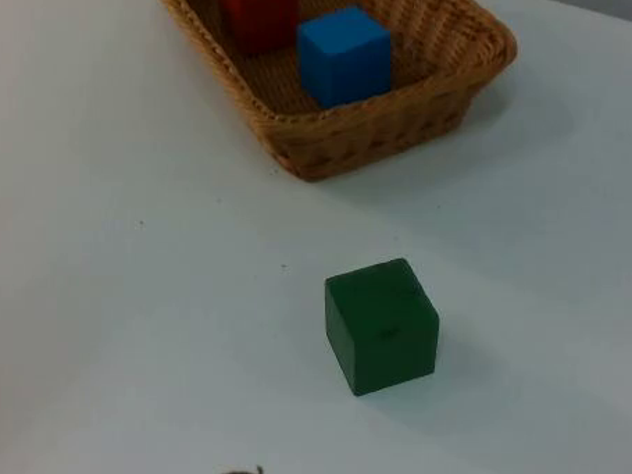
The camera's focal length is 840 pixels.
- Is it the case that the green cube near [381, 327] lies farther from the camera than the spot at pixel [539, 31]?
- No.
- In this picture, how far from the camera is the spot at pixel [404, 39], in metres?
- 0.688 metres, roughly.
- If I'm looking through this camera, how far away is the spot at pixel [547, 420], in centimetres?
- 45.3 centimetres.
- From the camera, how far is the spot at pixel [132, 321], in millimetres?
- About 510 millimetres from the camera.
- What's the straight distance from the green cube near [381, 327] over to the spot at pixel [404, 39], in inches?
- The distance is about 12.8 inches.
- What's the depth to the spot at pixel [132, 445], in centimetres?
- Depth: 44.8 centimetres.
